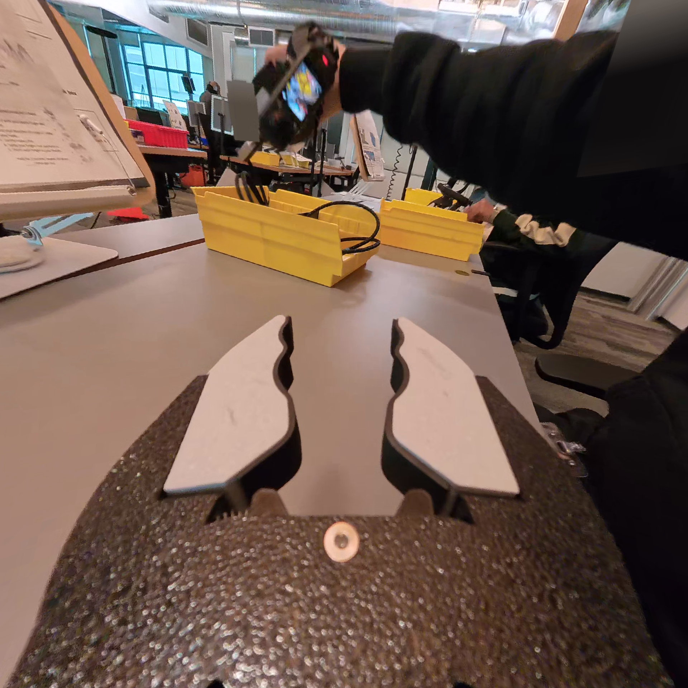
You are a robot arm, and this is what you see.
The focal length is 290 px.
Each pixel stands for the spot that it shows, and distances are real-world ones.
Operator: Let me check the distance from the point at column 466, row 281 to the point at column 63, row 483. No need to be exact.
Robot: My estimate is 67 cm.
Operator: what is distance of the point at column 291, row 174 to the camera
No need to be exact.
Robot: 334 cm.
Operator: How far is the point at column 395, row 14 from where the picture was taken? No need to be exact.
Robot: It's roughly 427 cm from the lens.
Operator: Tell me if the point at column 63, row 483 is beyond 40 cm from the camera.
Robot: no
